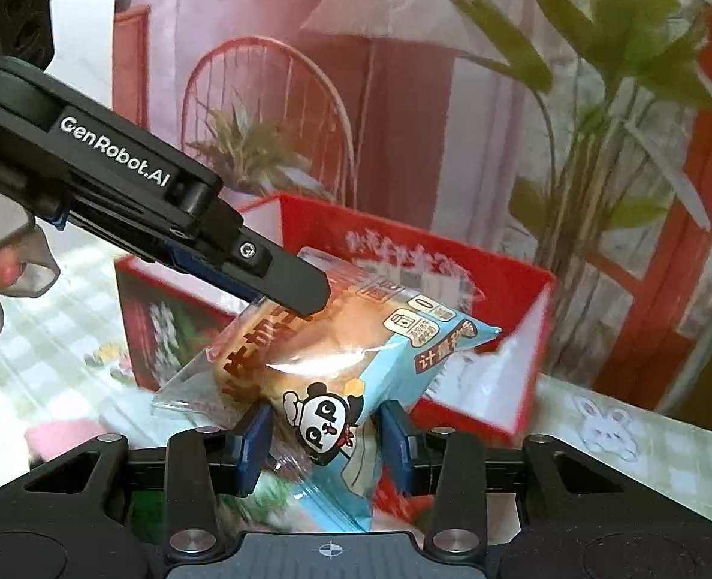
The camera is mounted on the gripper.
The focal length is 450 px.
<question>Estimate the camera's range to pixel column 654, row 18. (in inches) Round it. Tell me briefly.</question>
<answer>From where the picture was taken, pixel column 654, row 18 is about 13 in away.</answer>
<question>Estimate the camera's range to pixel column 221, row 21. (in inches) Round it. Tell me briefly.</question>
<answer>From where the picture was taken, pixel column 221, row 21 is about 25 in away.</answer>
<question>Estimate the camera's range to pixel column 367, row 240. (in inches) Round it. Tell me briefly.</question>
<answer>From where the picture was taken, pixel column 367, row 240 is about 18 in away.</answer>
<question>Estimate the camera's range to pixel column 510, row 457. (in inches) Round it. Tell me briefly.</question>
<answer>From where the picture was taken, pixel column 510, row 457 is about 3 in away.</answer>
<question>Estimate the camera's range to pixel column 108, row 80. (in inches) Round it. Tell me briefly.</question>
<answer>From where the picture was taken, pixel column 108, row 80 is about 38 in away.</answer>
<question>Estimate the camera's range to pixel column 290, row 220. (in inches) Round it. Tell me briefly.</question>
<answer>From where the picture was taken, pixel column 290, row 220 is about 20 in away.</answer>
